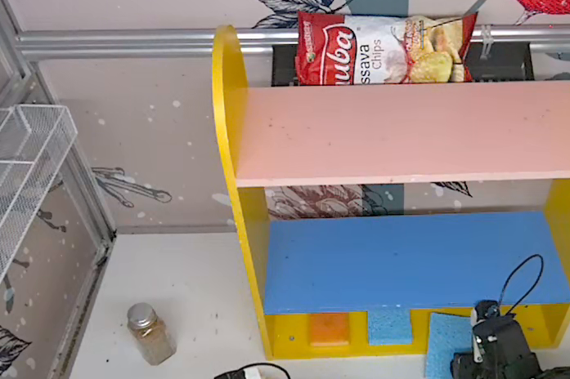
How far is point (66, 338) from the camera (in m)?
1.125
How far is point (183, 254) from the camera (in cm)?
120.7
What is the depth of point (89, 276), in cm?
121.9
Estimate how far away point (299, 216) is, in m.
1.260
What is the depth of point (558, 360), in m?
1.052
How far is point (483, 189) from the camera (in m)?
1.222
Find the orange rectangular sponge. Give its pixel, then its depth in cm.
(327, 331), 104.5 cm
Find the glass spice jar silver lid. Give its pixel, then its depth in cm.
(155, 340), 98.3 cm
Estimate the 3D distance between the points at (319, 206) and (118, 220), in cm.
42.8
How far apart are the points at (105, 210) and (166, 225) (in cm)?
12.3
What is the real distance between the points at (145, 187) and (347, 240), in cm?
47.8
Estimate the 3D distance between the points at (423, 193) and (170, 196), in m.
0.519
